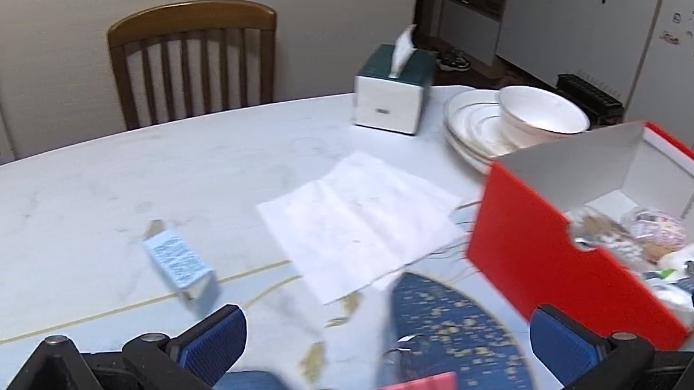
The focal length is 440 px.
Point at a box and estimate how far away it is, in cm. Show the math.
Pixel: (388, 103)
Endpoints: (355, 81), (428, 94)
Apparent span = sqrt((428 - 355)^2 + (94 - 81)^2) = 74 px
Real span: about 9.4 cm
Depth = focal length * real span / apparent span = 440 * 9.4 / 74 = 55.9 cm
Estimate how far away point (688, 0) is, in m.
1.486
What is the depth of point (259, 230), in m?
0.414
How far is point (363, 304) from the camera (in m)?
0.360
